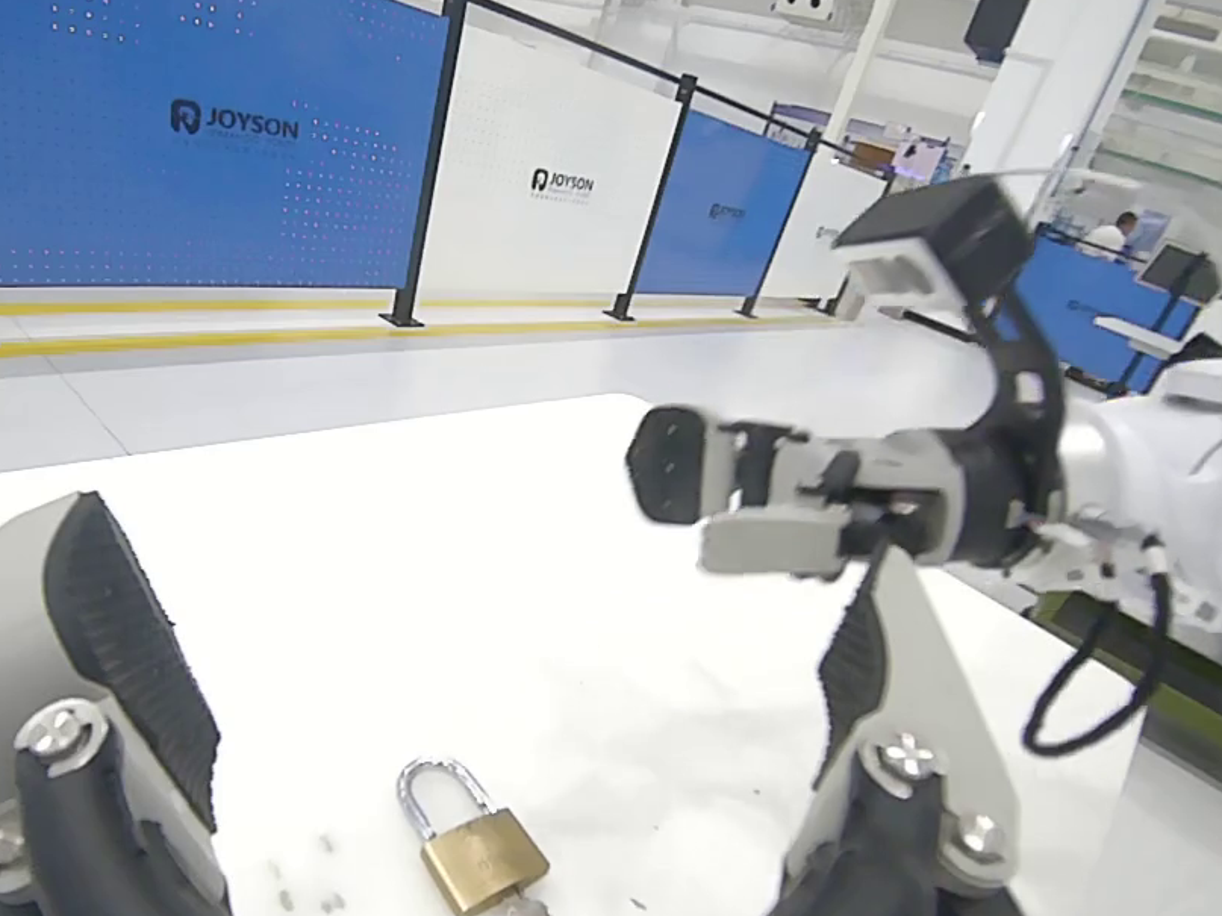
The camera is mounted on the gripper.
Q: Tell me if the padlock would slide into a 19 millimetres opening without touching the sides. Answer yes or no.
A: no
